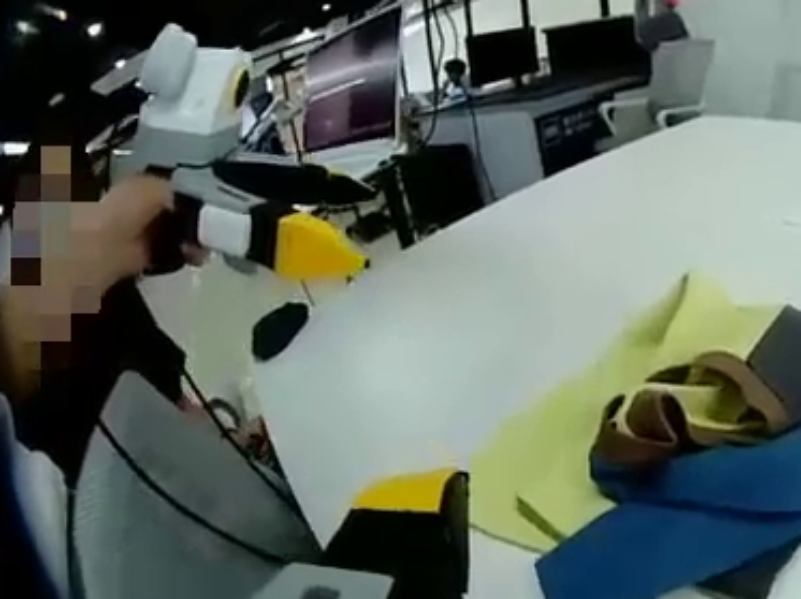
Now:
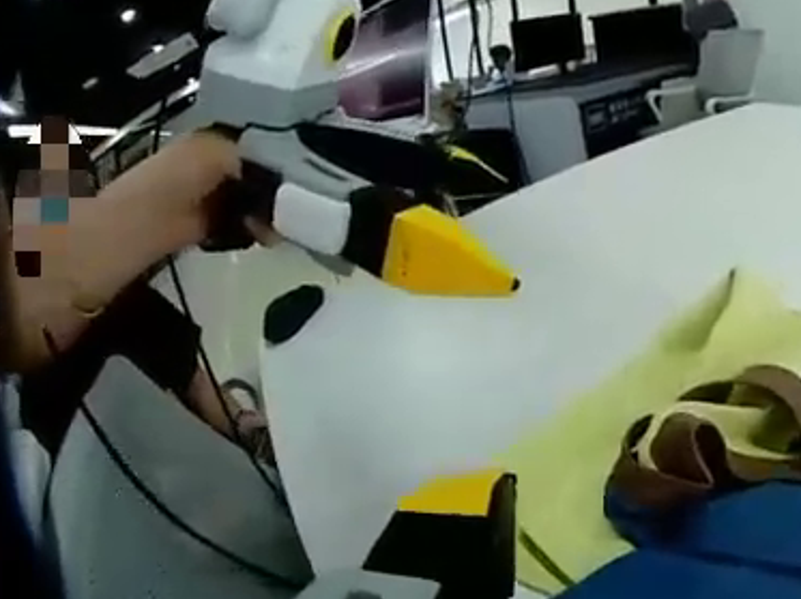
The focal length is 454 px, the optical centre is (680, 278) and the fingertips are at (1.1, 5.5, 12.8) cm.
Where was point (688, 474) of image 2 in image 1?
[658, 436]
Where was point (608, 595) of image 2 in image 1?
[598, 544]
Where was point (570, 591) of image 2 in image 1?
[563, 545]
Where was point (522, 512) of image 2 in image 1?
[519, 486]
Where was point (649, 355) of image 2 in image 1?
[616, 347]
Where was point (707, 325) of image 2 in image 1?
[665, 321]
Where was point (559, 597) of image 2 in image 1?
[555, 550]
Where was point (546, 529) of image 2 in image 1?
[541, 496]
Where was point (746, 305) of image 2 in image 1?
[697, 304]
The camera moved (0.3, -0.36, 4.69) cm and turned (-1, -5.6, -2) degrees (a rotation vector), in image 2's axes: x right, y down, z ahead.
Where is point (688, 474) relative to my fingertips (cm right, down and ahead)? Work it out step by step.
In image 1: (658, 436)
Lens distortion: too large to triangulate
Depth by eye ≈ 16.6 cm
Right of the camera ≈ 0.3 cm
Down from the camera ≈ 7.7 cm
From the fingertips = (right, down, depth) - fingertips = (0.3, 7.7, 16.6) - (1.1, 5.5, 12.8) = (-0.8, 2.2, 3.8) cm
Between the fingers? no
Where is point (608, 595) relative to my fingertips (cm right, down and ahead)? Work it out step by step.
In image 1: (598, 544)
Lens distortion: too large to triangulate
Depth by eye ≈ 14.5 cm
Right of the camera ≈ -2.8 cm
Down from the camera ≈ 12.5 cm
From the fingertips = (right, down, depth) - fingertips = (-2.8, 12.5, 14.5) - (1.1, 5.5, 12.8) = (-3.9, 7.0, 1.7) cm
Between the fingers? no
